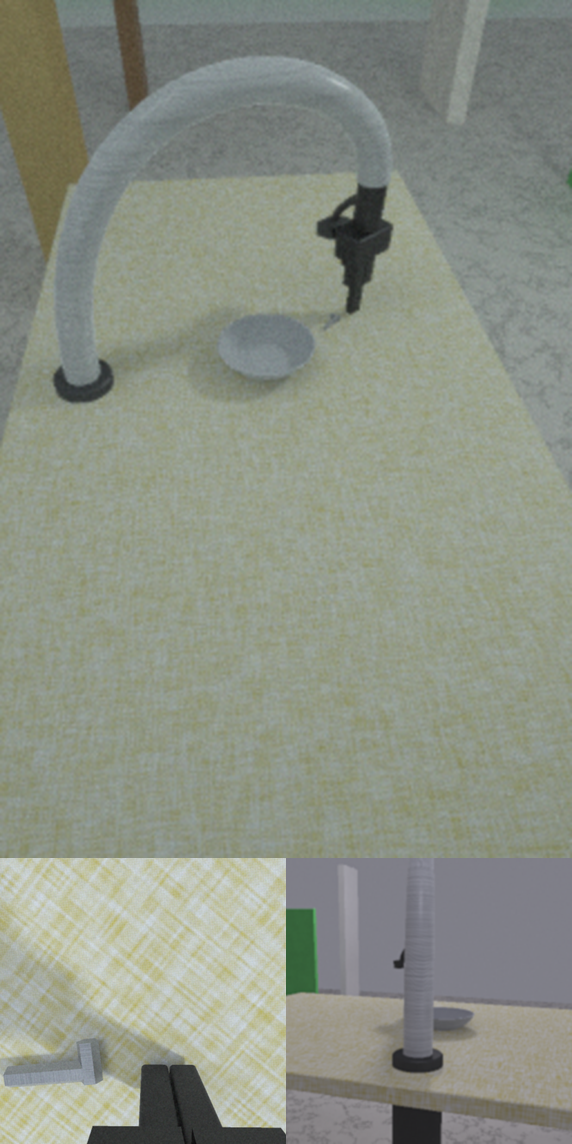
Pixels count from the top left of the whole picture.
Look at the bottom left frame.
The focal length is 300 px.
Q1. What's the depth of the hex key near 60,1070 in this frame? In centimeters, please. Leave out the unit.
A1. 13.0

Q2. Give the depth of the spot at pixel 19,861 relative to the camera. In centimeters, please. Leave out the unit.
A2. 12.9

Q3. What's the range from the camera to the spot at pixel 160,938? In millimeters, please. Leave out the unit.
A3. 129

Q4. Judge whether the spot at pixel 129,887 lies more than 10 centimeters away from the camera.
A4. Yes.

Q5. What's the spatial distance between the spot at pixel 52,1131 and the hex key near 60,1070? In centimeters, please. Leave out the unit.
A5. 3.6

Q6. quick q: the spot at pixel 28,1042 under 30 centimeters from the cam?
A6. Yes.

